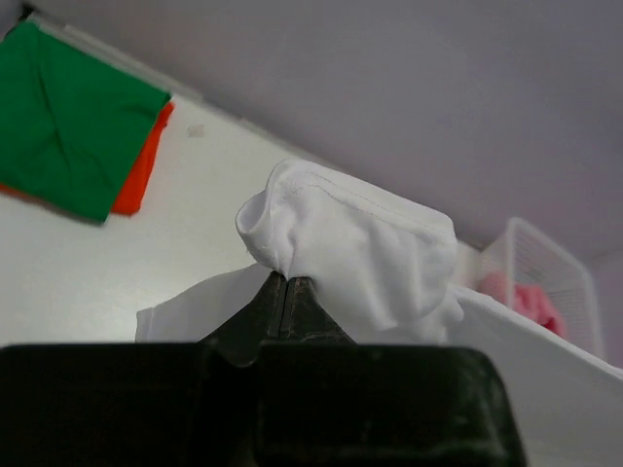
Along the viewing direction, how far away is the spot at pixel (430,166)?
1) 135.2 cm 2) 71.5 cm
2
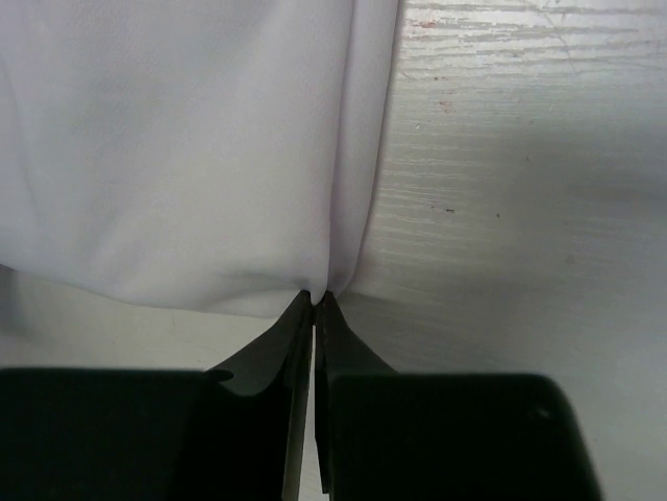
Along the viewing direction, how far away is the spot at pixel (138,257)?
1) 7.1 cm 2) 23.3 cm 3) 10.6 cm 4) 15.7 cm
4
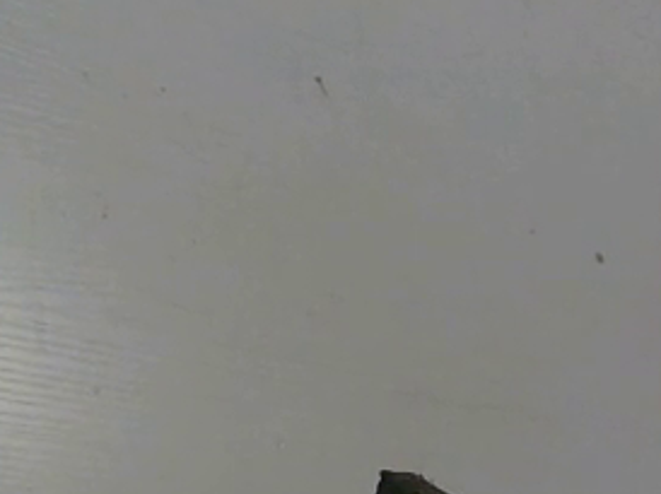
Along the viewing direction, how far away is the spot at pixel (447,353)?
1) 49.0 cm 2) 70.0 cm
1
